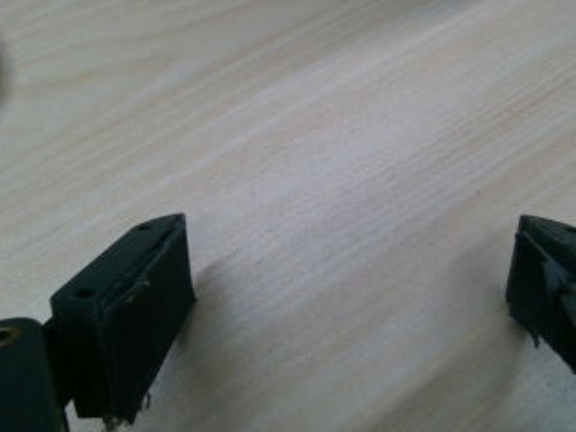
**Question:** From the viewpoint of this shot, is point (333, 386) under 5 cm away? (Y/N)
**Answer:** N

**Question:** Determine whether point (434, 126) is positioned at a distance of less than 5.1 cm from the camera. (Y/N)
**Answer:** N

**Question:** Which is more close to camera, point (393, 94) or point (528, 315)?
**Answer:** point (528, 315)

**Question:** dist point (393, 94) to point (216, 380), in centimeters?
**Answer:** about 10.3 cm

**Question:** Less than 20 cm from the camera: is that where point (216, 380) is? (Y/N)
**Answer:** Y

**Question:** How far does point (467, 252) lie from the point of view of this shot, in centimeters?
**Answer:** about 10.3 cm

